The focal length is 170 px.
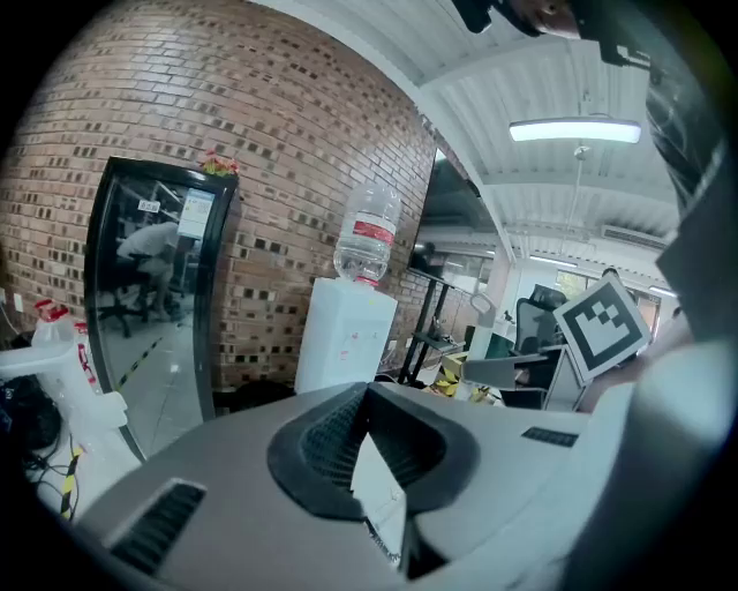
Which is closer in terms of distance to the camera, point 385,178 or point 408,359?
point 385,178

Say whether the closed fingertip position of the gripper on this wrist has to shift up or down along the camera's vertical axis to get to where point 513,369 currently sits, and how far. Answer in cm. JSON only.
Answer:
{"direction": "down", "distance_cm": 2.4}

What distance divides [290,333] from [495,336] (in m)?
2.21

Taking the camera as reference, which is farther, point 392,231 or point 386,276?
point 386,276

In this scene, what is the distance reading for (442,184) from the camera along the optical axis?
861mm

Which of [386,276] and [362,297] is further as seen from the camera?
[386,276]

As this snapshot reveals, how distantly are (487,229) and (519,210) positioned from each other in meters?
2.67

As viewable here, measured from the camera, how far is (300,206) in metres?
0.82

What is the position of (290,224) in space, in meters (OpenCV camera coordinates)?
(-0.397, -0.340, 0.811)

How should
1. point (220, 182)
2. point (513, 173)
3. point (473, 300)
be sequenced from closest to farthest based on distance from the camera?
point (473, 300) < point (220, 182) < point (513, 173)

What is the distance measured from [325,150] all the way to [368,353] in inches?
43.23

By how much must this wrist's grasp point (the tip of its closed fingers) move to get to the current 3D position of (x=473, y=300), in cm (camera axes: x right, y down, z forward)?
(14.1, -4.0, 11.6)

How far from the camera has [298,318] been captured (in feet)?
3.13

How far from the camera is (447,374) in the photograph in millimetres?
1080

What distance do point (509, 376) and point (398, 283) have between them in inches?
50.62

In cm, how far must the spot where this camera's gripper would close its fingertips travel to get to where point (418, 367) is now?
152.9

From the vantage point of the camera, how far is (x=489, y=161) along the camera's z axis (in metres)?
1.93

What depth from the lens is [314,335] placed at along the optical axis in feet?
2.46

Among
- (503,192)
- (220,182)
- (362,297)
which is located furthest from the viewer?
(503,192)

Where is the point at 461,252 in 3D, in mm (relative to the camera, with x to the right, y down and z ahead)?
(670, -282, 1151)

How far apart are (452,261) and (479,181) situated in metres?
2.04

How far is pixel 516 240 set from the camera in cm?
390.0

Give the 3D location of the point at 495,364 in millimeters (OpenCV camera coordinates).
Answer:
(133, 76, 152)

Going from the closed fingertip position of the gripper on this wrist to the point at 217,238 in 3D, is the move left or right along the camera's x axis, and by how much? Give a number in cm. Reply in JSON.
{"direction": "left", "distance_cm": 37.4}

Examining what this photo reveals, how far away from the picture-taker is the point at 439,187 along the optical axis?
2.812ft

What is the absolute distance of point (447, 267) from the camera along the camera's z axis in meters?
1.07

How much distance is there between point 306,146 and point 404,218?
844mm
